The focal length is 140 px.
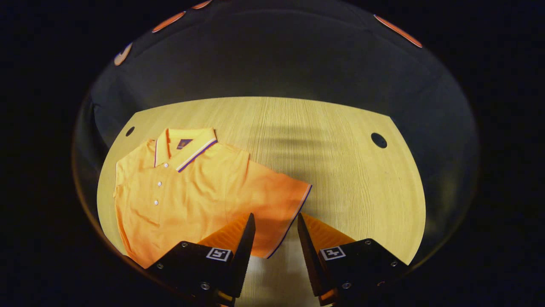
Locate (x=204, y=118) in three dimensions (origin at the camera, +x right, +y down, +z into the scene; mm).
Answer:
(-169, -107, 295)

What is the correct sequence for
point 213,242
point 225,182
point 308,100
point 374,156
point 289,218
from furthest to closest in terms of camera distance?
point 308,100 > point 374,156 > point 225,182 > point 289,218 > point 213,242

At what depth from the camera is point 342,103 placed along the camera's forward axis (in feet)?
1.085

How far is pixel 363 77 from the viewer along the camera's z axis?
226 mm

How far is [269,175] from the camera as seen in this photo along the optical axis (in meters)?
0.212

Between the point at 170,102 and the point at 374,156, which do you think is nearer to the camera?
the point at 374,156

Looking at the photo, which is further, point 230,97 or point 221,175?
point 230,97

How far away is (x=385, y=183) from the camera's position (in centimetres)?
19.4

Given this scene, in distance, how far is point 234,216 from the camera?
17.3 cm

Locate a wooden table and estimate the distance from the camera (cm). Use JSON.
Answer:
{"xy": [340, 171], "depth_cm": 21.4}

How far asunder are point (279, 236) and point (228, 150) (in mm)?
181

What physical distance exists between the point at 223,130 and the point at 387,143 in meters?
0.392

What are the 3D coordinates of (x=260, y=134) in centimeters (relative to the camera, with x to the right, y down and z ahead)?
(-2.5, -4.9, 26.1)

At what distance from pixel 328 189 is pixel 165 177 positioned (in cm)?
29.4

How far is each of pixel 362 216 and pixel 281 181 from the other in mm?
152

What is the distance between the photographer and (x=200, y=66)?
235mm

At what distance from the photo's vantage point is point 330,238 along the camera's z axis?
8.3cm

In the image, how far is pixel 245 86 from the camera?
31.1 cm
